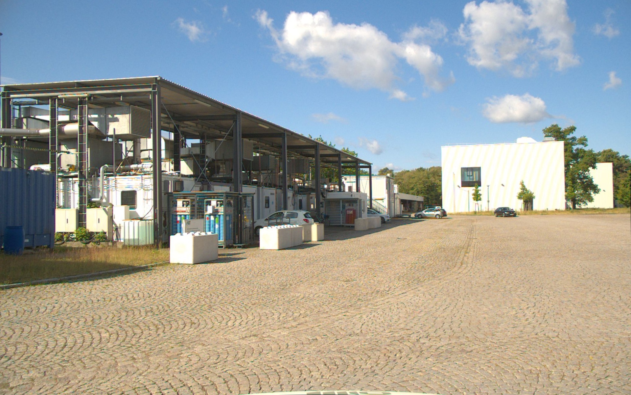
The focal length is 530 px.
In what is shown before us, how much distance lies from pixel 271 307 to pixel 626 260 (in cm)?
1045

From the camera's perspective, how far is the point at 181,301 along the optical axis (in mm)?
9603

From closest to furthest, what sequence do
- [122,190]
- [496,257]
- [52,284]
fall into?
1. [52,284]
2. [496,257]
3. [122,190]

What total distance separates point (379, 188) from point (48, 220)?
58.3 meters

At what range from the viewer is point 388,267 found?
15199mm

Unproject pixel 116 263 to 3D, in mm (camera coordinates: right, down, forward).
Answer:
(-5729, 1846, 14864)

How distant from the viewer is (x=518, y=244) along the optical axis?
22.4 meters

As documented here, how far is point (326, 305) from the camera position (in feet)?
30.1

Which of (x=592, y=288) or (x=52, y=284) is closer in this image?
(x=592, y=288)

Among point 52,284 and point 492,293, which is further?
point 52,284

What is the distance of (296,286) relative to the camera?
11726 millimetres

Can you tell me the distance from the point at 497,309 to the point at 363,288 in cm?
364

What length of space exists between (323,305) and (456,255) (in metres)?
10.4

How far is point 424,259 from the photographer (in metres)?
17.1

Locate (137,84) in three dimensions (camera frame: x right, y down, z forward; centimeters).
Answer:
(-820, -465, 2371)

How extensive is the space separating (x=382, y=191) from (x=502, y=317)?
67.6 m

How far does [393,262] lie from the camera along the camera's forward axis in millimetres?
16626

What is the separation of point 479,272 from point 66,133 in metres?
19.6

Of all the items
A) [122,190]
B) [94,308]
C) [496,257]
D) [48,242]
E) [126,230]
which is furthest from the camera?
[122,190]

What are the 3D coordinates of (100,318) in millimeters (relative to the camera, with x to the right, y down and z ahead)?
(-3457, 1848, 8319)

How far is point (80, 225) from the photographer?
77.4ft

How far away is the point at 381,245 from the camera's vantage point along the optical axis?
2473cm

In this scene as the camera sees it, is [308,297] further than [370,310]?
Yes
